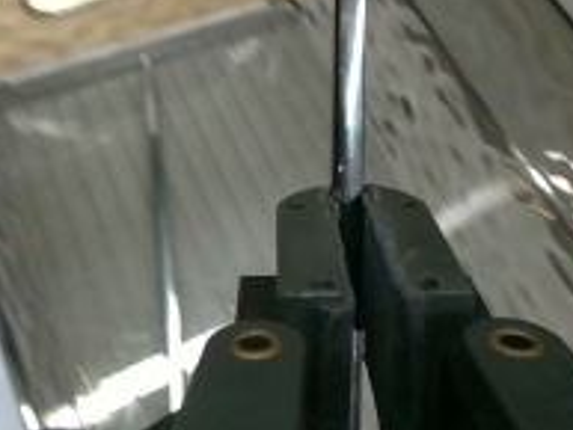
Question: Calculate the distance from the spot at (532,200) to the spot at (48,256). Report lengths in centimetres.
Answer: 19.2 cm

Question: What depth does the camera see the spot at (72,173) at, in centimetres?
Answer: 25.8 cm

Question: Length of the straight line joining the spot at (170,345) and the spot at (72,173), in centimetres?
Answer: 8.1 cm

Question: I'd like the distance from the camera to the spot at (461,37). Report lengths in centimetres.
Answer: 27.6 cm

